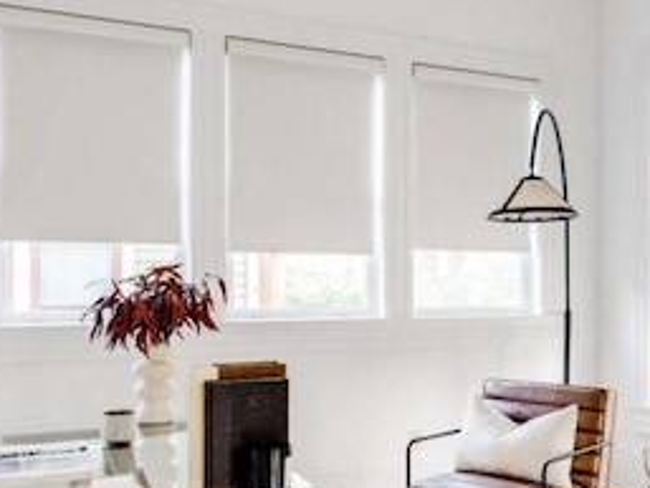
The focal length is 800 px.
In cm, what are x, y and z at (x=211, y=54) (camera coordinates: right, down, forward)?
(-54, -91, 414)

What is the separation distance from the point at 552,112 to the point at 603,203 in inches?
25.3

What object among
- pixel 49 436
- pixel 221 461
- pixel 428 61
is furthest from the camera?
pixel 428 61

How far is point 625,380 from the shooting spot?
4.57 m

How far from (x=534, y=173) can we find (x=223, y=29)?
6.41ft

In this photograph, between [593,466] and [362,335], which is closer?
[593,466]

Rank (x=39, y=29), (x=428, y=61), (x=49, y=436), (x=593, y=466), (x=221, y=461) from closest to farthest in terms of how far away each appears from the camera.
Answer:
1. (x=221, y=461)
2. (x=49, y=436)
3. (x=593, y=466)
4. (x=39, y=29)
5. (x=428, y=61)

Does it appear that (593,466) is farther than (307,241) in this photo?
No

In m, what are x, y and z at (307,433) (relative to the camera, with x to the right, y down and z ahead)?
(-0.08, 1.01, 4.14)

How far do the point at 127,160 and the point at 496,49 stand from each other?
2.21 metres

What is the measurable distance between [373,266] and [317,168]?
2.04 ft

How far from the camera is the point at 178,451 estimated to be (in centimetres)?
222

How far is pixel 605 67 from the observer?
495cm

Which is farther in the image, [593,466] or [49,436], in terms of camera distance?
[593,466]

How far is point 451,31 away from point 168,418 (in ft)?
9.87

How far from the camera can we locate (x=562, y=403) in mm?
3480

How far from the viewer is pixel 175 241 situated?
4033mm

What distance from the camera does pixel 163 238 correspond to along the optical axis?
4.00m

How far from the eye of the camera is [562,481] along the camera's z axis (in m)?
3.18

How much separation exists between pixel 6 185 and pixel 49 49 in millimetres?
655

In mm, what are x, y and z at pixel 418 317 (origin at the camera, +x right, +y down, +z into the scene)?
(542, 426, 4484)

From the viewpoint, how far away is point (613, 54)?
489 cm

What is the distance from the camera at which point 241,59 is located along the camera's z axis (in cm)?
422
